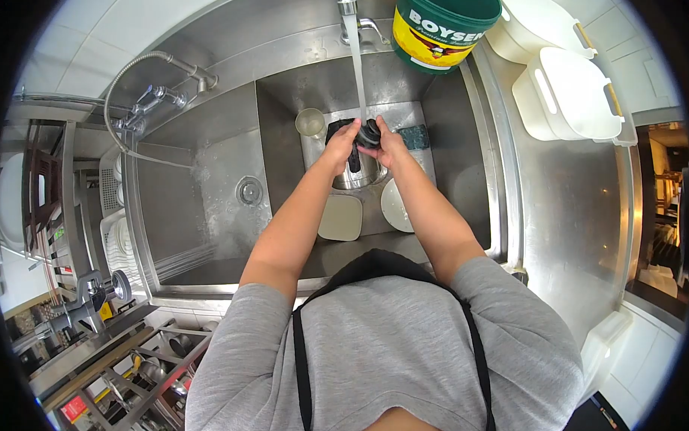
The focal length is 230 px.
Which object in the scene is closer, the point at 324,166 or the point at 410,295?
the point at 410,295

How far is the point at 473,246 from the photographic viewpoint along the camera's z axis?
0.964ft

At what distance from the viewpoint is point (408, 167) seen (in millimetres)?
396

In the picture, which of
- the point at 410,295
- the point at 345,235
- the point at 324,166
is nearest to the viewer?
the point at 410,295

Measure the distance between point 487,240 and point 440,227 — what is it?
22.4cm

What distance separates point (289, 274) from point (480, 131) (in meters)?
0.456

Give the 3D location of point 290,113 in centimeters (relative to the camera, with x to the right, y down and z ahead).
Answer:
(-16.8, -31.9, 65.9)

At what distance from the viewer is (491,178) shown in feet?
1.360

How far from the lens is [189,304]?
1.616 ft

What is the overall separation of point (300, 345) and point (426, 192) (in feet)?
0.942

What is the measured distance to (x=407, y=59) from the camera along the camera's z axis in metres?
0.383

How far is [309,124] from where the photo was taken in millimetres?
748

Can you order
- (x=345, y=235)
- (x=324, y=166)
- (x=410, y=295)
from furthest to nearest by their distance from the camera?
1. (x=345, y=235)
2. (x=324, y=166)
3. (x=410, y=295)

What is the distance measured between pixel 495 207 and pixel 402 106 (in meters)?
0.524

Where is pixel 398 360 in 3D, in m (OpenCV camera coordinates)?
(0.045, 0.120, 0.161)

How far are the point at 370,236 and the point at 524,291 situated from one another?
62.5 centimetres

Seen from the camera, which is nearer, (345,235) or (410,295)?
(410,295)

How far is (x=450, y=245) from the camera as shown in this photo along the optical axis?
0.303 meters

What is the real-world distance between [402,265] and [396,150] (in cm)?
23.9

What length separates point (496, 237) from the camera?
1.397 feet

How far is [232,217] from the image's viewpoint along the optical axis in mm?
793

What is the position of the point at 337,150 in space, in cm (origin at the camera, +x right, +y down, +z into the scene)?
(-1.2, -11.4, 39.7)
